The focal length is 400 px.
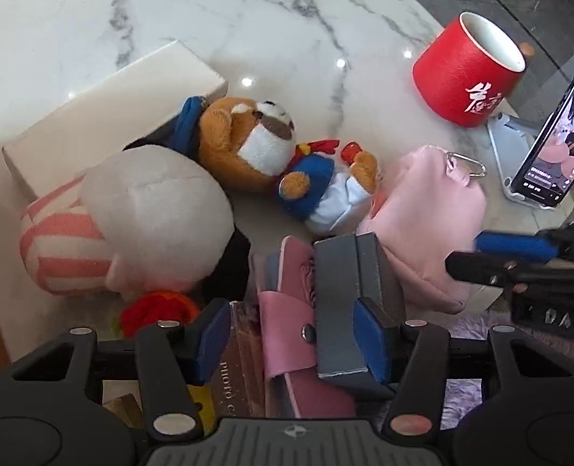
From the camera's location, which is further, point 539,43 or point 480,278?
point 539,43

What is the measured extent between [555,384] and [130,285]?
178 mm

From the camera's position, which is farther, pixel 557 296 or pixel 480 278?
pixel 480 278

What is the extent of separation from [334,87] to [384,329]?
0.298 metres

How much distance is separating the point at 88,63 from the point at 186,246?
0.209m

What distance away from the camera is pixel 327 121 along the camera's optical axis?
33.3 centimetres

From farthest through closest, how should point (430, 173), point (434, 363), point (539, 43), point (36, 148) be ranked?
point (539, 43), point (430, 173), point (36, 148), point (434, 363)

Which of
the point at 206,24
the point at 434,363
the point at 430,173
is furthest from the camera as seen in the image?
the point at 206,24

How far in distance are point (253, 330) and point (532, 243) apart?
17.3 centimetres

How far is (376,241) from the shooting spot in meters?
0.197

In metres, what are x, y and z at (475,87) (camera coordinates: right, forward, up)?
(0.177, 0.332, 0.135)

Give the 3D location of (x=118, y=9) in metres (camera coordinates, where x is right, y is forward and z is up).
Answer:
(-0.161, 0.317, 0.209)

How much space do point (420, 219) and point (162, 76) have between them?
0.658ft

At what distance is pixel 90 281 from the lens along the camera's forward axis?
17.7 cm

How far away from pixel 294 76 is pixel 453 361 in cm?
31.0

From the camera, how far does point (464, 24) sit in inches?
13.27

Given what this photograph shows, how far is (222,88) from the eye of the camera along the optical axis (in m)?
0.279

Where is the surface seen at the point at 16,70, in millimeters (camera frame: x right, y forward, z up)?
(-225, 260, 130)

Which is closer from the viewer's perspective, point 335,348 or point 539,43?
point 335,348

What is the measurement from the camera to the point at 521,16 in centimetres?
177.7

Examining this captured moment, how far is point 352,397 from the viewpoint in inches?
7.70

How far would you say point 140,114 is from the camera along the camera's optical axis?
0.244m

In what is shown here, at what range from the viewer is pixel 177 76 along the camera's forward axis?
0.266m
